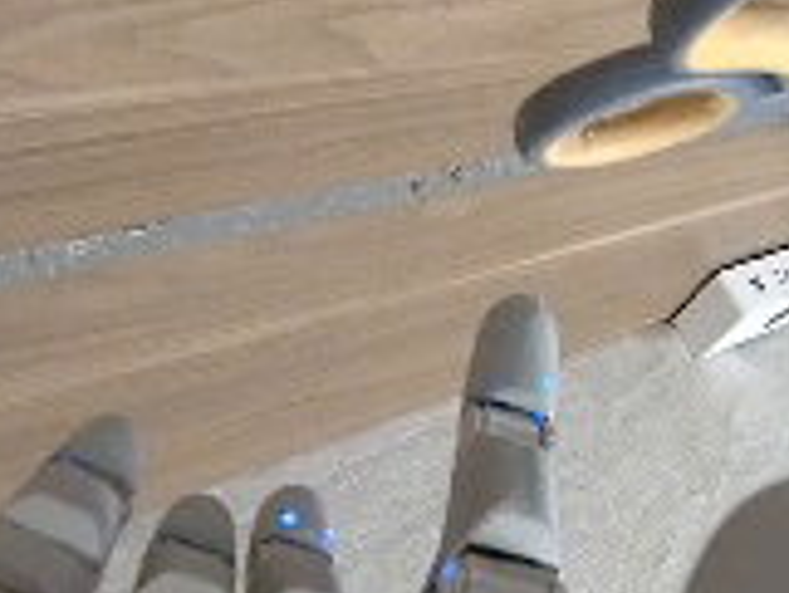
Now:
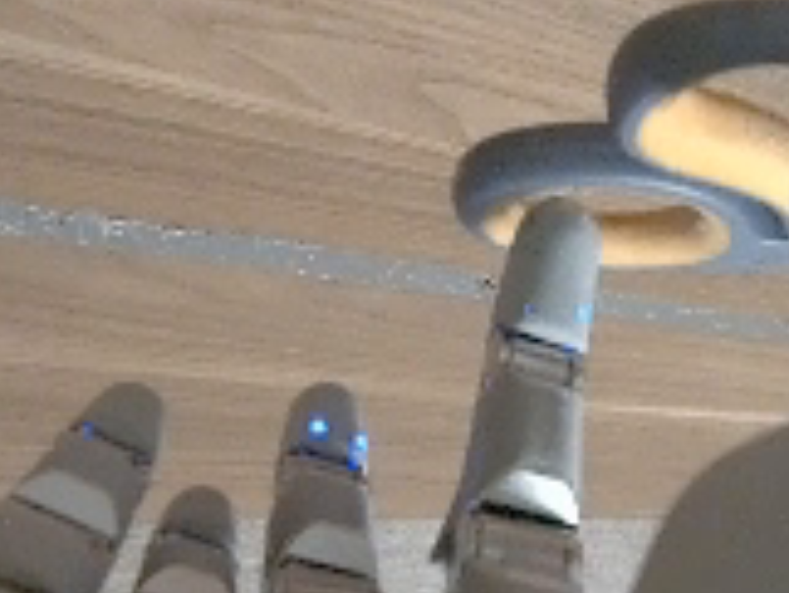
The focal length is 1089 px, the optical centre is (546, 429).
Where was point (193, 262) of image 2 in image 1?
[153, 255]
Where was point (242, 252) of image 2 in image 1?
[195, 231]
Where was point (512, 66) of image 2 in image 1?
out of view
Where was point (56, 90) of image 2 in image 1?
[6, 141]
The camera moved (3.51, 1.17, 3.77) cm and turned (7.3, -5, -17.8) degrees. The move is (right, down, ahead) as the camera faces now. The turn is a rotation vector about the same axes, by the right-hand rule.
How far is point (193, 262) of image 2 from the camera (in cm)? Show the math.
Same point in image 1: (153, 255)
Lens distortion: small, but non-square pixels can throw off triangulation
Estimated depth ~ 42.0 cm
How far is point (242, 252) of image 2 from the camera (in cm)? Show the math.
Same point in image 1: (195, 231)
Lens distortion: small, but non-square pixels can throw off triangulation
Estimated depth ~ 42.2 cm
